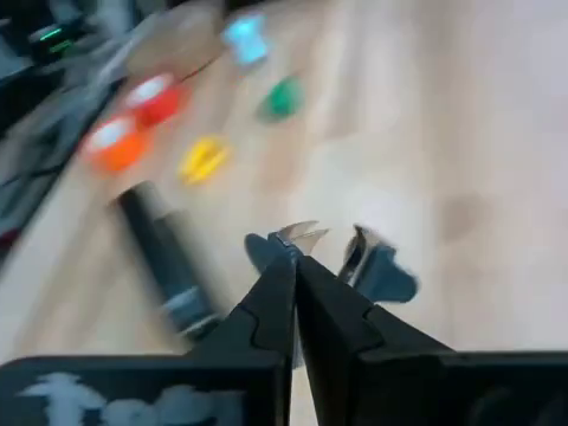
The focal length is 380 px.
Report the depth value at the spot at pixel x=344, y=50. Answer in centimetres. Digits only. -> 38.9
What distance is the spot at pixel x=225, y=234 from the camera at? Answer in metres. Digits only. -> 0.284
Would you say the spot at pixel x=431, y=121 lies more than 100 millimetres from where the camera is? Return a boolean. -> True
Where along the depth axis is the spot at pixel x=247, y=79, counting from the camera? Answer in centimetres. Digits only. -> 41.1
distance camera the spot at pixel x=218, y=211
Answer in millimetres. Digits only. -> 303
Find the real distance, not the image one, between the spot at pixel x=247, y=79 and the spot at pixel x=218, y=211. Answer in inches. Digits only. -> 7.0
